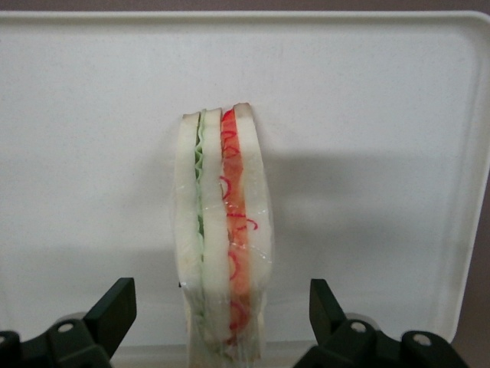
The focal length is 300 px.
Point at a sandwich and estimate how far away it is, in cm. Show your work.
Location: (221, 238)
Edge pixels: (174, 235), (272, 235)
Apparent size = 272 - 174 = 98 px
Actual size ≈ 5.0 cm
Distance = focal length * actual size / apparent size = 300 * 5.0 / 98 = 15.3 cm
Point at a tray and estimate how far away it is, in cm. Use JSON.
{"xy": [368, 115], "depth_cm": 20.5}
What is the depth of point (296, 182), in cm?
21.5
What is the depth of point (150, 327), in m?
0.243
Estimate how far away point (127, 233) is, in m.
0.221
